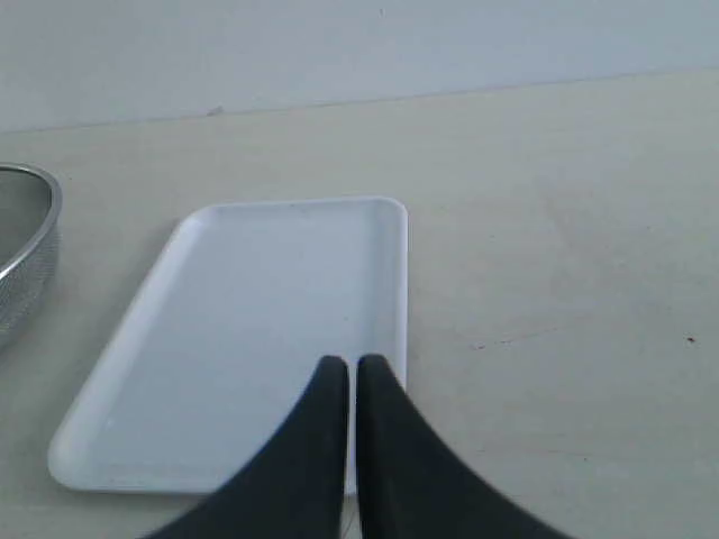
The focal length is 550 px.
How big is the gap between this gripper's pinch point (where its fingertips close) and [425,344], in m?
0.224

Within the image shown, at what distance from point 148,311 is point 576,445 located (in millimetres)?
280

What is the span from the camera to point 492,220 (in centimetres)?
43.0

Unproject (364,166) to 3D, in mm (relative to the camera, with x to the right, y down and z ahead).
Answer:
(6, -76, 515)

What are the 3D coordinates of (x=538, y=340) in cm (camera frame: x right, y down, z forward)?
(10.8, 5.5, 33.4)

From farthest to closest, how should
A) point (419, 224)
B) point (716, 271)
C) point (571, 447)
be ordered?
1. point (419, 224)
2. point (716, 271)
3. point (571, 447)

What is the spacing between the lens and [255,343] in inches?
13.92

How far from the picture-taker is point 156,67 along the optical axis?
0.612 m

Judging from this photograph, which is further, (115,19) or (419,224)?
(115,19)

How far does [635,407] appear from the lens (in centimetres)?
29.1

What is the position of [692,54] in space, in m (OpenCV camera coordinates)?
(0.335, -0.195, 0.560)

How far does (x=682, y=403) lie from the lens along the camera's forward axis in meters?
0.290

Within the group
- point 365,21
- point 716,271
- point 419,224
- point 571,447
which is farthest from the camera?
point 365,21

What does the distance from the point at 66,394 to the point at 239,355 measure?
0.104m

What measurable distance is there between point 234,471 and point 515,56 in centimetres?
47.9

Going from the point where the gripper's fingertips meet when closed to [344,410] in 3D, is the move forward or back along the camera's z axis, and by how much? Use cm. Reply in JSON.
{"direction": "back", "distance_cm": 2.6}

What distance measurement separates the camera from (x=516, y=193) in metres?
0.455

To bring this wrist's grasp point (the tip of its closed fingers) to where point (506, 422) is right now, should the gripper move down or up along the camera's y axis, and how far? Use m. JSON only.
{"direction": "down", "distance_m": 0.058}

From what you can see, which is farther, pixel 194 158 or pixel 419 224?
pixel 194 158

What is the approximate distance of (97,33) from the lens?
595 mm

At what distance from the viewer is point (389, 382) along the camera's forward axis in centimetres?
10.0

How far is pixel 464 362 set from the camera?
325 millimetres

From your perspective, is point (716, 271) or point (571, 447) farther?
point (716, 271)

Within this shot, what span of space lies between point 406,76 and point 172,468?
0.450 meters

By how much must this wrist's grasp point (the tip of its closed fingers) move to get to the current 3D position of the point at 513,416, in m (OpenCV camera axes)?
(0.082, 0.056, 0.171)

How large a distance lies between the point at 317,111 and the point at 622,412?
1.467 ft

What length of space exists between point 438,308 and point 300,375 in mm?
100
